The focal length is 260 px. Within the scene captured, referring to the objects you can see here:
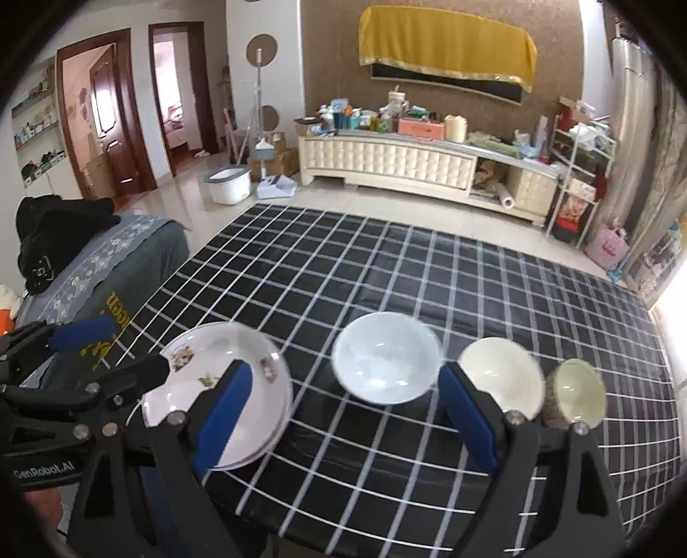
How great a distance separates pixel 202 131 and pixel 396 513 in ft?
13.131

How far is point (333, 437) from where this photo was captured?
10.02 inches

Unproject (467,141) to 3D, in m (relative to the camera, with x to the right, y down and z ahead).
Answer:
(0.747, -0.909, 1.283)

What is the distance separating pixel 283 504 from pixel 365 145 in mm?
1700

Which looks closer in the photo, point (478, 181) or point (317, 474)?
point (317, 474)

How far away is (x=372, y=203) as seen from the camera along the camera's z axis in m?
1.552

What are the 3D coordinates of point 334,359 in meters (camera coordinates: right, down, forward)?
(-0.011, 0.071, 0.267)

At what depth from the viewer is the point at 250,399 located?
26.4 centimetres

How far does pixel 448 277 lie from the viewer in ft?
1.418

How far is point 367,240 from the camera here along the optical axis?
511 millimetres

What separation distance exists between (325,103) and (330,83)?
0.180 meters

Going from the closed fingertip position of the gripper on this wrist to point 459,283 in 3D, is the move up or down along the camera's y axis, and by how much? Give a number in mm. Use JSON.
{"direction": "up", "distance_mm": 50}

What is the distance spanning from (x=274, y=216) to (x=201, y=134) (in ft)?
11.176

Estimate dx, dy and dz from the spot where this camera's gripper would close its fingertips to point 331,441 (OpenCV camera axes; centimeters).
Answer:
(-1.6, 12.6, 12.1)

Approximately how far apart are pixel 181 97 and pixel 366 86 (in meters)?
3.072

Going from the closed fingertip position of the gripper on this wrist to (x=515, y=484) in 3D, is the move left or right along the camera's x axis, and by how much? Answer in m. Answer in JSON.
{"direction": "right", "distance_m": 0.043}

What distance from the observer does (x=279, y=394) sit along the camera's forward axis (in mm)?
250

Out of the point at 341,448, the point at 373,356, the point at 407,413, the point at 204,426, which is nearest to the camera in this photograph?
the point at 204,426

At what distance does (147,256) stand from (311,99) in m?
1.757

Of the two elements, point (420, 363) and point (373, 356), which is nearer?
point (420, 363)

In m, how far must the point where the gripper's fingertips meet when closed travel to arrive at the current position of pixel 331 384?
0.189

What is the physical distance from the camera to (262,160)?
157.4 cm

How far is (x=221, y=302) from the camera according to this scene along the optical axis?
0.400 metres

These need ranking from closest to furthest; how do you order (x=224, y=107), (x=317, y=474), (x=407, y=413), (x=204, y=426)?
(x=204, y=426) < (x=317, y=474) < (x=407, y=413) < (x=224, y=107)

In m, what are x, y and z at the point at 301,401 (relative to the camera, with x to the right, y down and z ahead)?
(-0.051, 0.129, 0.285)

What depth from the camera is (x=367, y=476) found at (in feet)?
0.726

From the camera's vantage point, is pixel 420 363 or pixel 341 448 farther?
pixel 420 363
